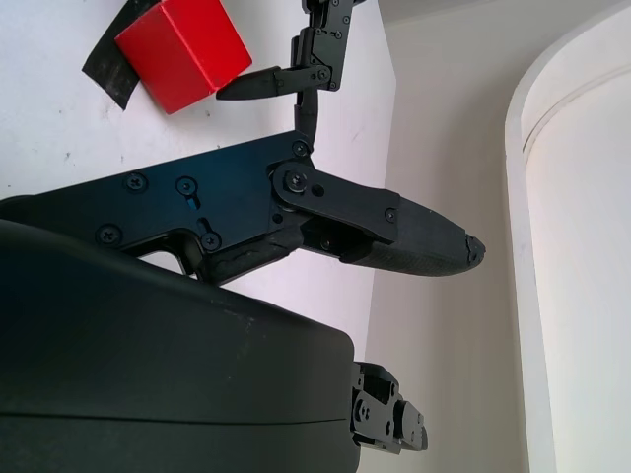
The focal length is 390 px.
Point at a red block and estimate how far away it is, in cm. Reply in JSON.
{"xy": [184, 49], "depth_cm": 20.3}
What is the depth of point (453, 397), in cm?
54.8
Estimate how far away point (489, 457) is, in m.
0.497
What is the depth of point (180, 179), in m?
0.078
